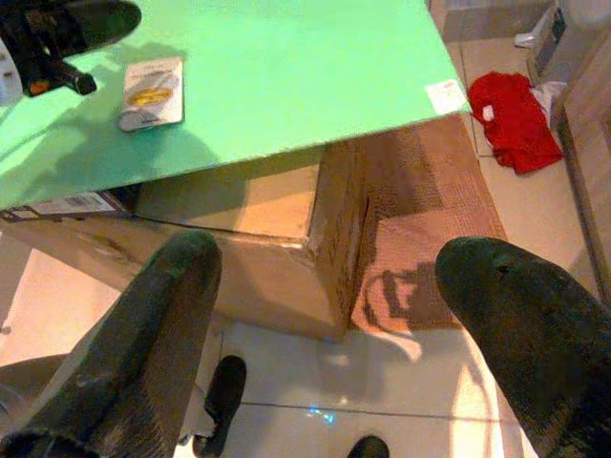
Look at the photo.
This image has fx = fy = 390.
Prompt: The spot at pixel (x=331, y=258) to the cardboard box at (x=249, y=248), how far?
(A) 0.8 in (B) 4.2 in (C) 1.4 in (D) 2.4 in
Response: B

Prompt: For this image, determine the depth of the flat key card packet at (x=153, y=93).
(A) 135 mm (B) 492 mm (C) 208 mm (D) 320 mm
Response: D

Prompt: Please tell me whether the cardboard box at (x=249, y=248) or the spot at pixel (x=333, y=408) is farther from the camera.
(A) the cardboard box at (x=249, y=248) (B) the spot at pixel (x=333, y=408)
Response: B

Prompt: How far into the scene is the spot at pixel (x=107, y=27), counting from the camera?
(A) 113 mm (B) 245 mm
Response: B

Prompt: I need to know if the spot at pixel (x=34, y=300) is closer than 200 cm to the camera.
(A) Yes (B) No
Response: A

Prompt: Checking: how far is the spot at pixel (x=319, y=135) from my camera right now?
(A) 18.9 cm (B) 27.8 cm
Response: B

